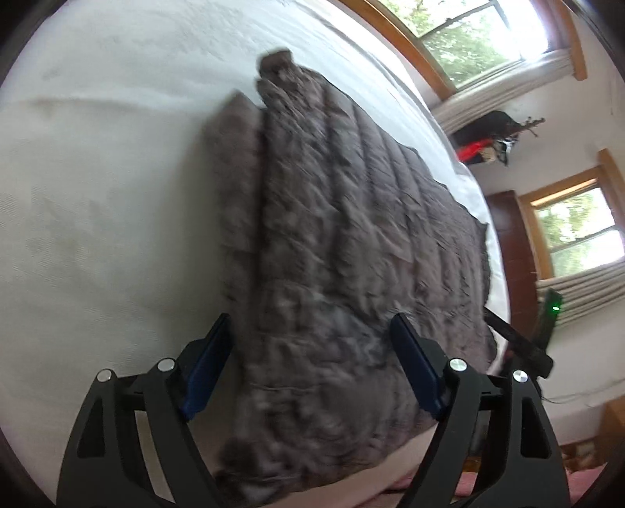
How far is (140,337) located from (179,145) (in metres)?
0.103

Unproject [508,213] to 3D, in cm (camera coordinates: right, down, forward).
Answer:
(239.5, -53.3, 222.3)

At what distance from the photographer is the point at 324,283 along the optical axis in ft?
0.349

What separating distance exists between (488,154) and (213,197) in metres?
3.080

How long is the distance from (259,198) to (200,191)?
0.038m

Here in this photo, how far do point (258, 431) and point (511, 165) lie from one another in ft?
10.881

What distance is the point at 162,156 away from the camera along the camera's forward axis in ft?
0.336

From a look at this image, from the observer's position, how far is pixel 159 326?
89 millimetres

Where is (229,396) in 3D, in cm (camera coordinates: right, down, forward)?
(-4.3, 7.1, 10.2)

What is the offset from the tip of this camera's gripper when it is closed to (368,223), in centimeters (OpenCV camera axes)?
(3.0, -5.3, 0.1)

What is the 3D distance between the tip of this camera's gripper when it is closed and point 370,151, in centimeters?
12.5

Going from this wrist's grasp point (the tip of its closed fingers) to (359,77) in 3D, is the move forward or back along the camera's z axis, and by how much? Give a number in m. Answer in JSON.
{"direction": "forward", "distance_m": 0.187}

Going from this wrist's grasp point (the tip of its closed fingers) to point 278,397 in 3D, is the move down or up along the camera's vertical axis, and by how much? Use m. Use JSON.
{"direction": "down", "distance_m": 0.021}

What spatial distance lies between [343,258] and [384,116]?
1.034 ft

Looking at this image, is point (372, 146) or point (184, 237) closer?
point (184, 237)

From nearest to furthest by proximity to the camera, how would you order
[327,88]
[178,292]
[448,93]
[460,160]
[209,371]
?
[209,371], [178,292], [327,88], [448,93], [460,160]

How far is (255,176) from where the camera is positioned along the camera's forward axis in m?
0.109

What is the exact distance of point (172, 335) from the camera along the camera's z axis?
92mm

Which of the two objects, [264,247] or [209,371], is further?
[264,247]

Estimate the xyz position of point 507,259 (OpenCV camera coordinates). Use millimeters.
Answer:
(2359, 31, 2243)

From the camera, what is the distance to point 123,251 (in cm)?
8.4

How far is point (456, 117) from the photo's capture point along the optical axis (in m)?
1.844

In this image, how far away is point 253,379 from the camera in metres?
0.084

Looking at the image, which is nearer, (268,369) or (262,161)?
(268,369)

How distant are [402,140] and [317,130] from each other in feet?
0.866

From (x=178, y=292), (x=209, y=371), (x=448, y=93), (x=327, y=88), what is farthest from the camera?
(x=448, y=93)

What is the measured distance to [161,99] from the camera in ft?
0.346
